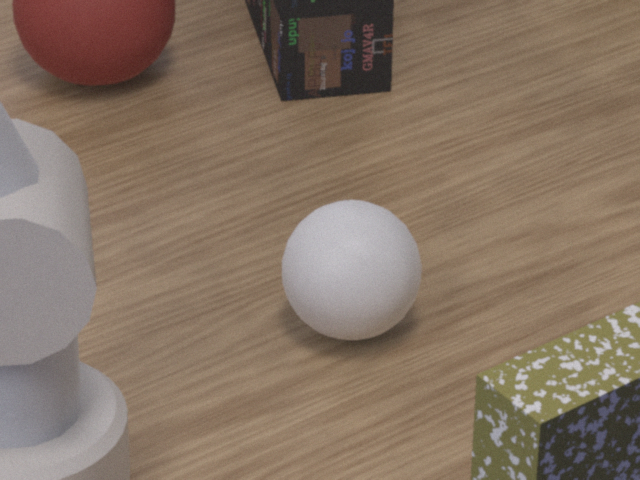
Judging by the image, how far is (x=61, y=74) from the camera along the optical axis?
42.99 inches

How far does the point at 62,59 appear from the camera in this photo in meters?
1.080

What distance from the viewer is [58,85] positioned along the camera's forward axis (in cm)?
111.4

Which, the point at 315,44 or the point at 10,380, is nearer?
the point at 10,380

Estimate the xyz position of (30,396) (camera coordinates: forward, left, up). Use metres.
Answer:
(0.810, 0.102, -0.055)

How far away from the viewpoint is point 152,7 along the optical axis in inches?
42.52

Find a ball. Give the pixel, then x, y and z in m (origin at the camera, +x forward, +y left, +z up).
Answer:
[351, 270], at (0.902, -0.012, -0.012)

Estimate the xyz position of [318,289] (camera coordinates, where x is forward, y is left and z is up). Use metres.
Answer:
(0.906, 0.001, -0.020)

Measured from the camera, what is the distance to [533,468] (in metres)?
0.460

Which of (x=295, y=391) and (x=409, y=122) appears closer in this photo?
(x=295, y=391)

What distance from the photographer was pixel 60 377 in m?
0.815

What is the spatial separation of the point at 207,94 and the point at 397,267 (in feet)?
0.759

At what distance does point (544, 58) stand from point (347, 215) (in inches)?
10.31

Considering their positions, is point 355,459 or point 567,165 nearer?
point 355,459

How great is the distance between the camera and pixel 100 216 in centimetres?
101.5

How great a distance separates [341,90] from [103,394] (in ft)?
0.986

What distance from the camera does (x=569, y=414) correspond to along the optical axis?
45.7 centimetres

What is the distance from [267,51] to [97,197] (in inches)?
5.66
